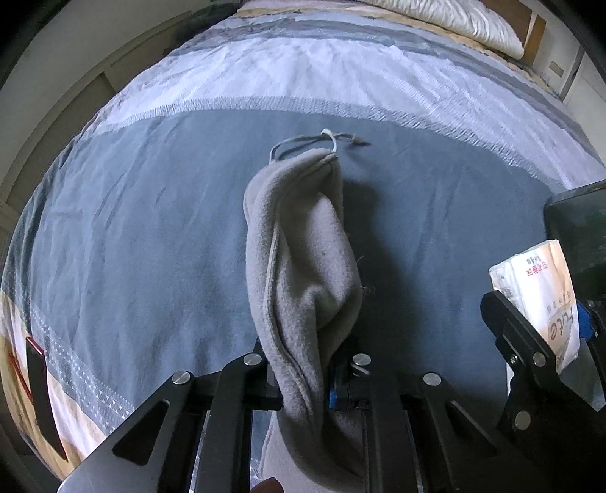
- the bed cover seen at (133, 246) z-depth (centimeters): 14.9
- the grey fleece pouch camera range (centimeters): 9.1
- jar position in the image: no jar visible
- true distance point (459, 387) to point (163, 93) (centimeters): 48.7
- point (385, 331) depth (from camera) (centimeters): 12.3
